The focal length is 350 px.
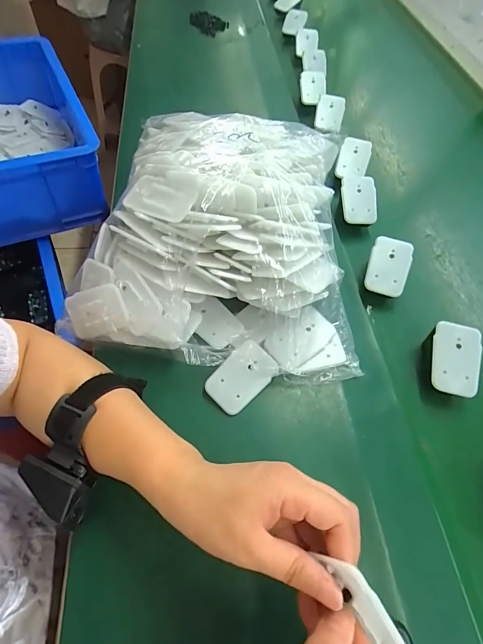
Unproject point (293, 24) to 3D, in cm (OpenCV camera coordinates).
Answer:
(9.9, -57.1, 65.2)

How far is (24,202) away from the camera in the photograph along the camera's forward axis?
493 mm

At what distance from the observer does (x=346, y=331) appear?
1.141ft

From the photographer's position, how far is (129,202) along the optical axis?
13.02 inches

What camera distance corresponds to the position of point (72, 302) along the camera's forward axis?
1.082 ft

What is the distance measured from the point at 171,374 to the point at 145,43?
0.587 meters

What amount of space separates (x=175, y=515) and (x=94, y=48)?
4.714 ft

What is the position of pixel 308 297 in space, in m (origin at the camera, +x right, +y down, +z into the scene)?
(0.065, -0.024, 0.346)

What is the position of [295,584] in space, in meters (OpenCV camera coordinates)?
(0.030, 0.148, 0.206)

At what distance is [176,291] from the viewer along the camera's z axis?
1.085ft

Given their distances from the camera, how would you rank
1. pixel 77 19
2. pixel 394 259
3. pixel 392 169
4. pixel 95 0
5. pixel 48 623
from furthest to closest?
pixel 77 19
pixel 95 0
pixel 392 169
pixel 394 259
pixel 48 623

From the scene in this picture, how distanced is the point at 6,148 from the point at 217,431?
1.872 ft

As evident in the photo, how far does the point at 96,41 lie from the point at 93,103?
1.221 ft

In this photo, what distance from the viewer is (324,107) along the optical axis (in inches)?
21.22

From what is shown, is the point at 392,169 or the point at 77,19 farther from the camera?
the point at 77,19

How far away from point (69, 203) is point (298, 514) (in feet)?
1.747

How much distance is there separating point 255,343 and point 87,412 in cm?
16.8

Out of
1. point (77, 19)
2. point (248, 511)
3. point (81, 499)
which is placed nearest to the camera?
point (248, 511)

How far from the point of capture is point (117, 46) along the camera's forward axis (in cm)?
103.9

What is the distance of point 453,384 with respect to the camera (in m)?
0.347

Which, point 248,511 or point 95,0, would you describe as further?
point 95,0

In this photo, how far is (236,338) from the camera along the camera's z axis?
14.13 inches

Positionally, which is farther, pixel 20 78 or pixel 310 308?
pixel 20 78
